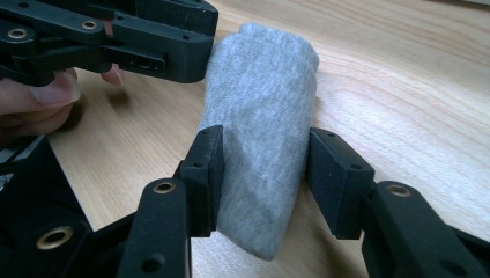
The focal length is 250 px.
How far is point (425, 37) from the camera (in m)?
0.124
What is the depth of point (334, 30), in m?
0.144
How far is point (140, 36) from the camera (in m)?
0.103
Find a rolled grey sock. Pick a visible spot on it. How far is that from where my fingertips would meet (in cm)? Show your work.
Where the fingertips would meet: at (264, 153), depth ≈ 11.2 cm
Rolled grey sock: at (260, 133), depth ≈ 8.5 cm
Forward = object depth - fingertip depth = 8.5 - 11.2 = -2.7 cm
Right of the fingertips ≈ -0.3 cm
Down from the fingertips ≈ -0.8 cm
Total distance = sqrt(forward^2 + right^2 + down^2) = sqrt((-2.7)^2 + (-0.3)^2 + (-0.8)^2) = 2.8 cm
